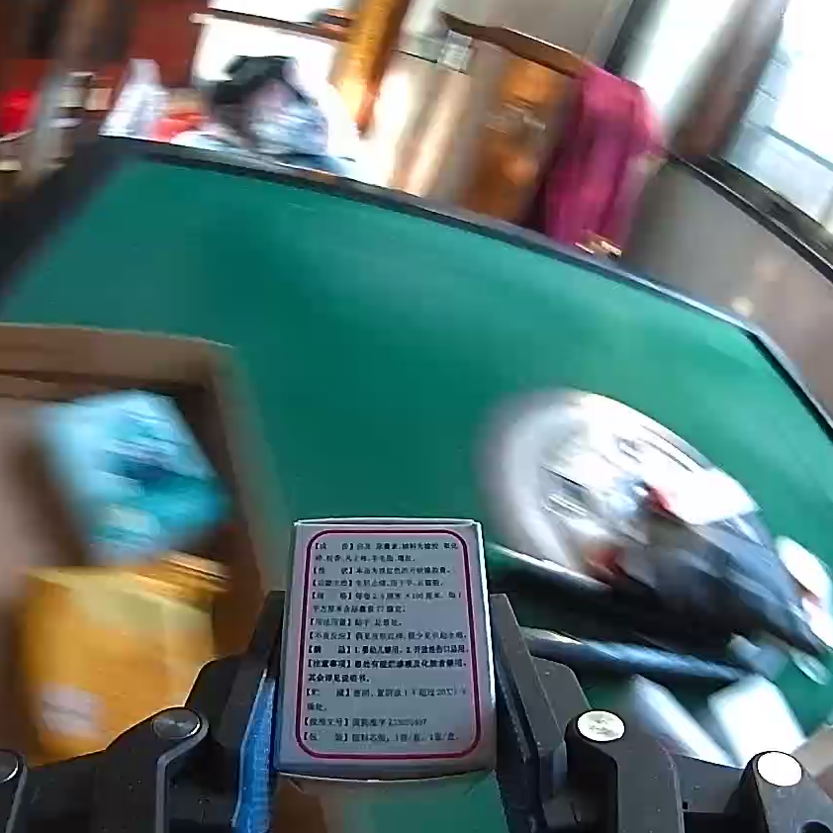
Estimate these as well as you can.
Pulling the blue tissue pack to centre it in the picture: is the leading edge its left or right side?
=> right
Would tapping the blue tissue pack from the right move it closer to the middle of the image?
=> no
